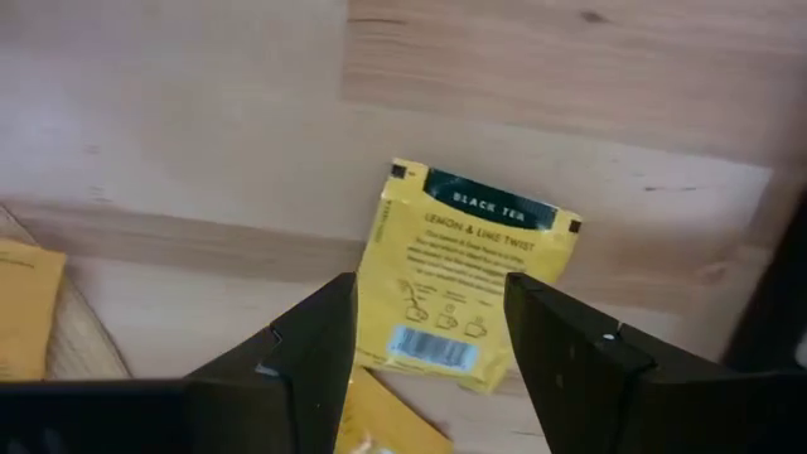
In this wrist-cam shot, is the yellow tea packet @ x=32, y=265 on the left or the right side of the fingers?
Confirmed: left.
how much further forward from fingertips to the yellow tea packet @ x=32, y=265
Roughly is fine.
The yellow tea packet @ x=32, y=265: 2 centimetres.
